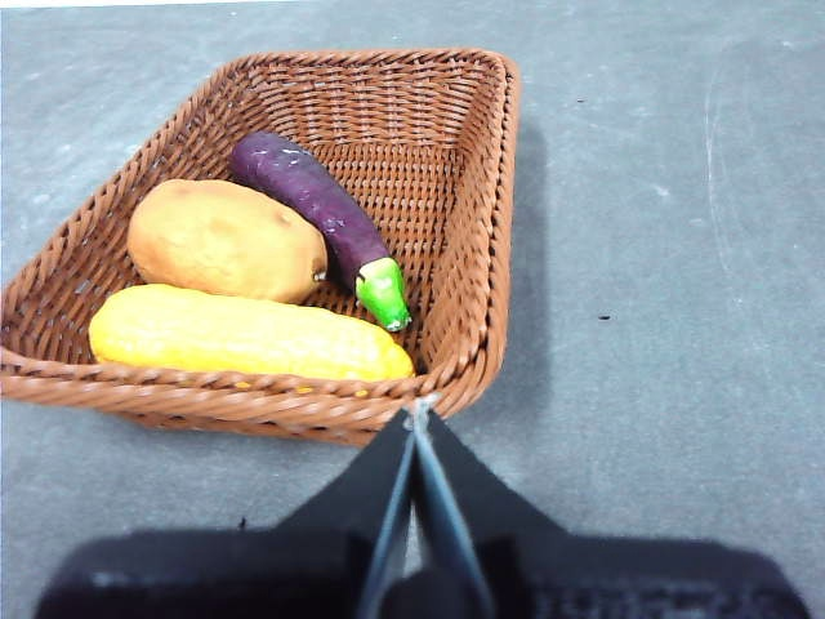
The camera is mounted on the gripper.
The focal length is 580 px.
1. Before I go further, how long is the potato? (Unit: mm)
86 mm
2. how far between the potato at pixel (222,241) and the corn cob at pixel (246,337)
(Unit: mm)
47 mm
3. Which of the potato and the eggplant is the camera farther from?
the eggplant
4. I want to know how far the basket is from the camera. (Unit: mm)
224 mm
